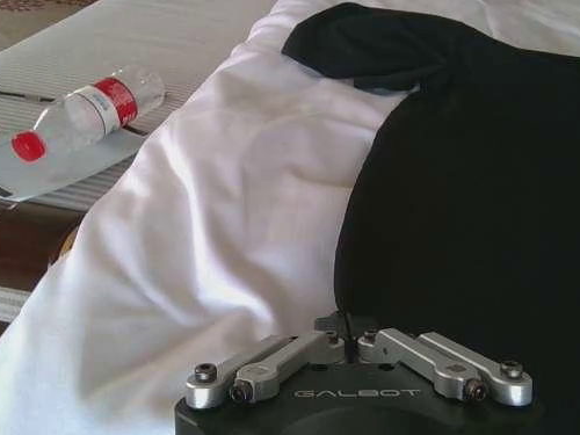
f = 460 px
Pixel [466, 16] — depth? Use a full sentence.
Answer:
The picture puts pixel [466, 16] at a depth of 60.2 centimetres.
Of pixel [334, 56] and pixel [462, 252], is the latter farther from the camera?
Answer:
no
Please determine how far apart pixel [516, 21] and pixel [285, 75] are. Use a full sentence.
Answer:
The direct distance between pixel [516, 21] and pixel [285, 75] works out to 39.9 centimetres.
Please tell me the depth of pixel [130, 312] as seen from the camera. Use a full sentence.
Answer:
Looking through the camera, pixel [130, 312] is about 21.9 centimetres away.
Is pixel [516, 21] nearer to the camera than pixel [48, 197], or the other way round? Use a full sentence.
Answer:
Between pixel [48, 197] and pixel [516, 21], the one more in the foreground is pixel [48, 197].
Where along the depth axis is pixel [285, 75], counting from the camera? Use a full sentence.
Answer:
The distance between the lens and pixel [285, 75] is 41.5 centimetres.
